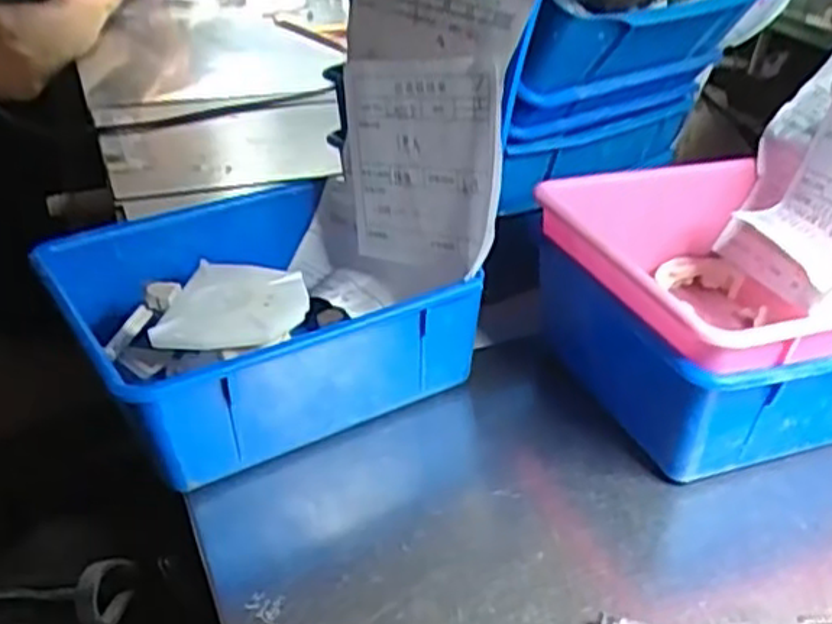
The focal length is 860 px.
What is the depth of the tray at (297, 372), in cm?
43.0
